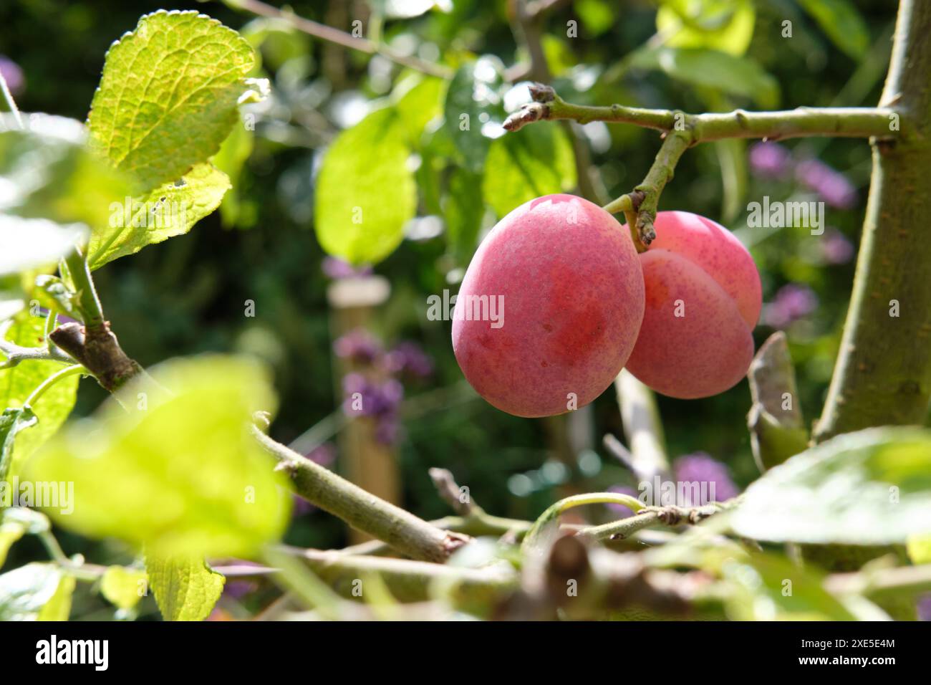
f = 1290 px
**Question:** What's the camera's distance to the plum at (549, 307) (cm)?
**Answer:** around 25.7 centimeters

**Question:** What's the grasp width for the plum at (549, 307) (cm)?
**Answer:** around 4.5 centimeters

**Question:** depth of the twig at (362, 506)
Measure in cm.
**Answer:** around 25.4 centimeters

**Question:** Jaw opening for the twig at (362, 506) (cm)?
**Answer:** around 0.7 centimeters

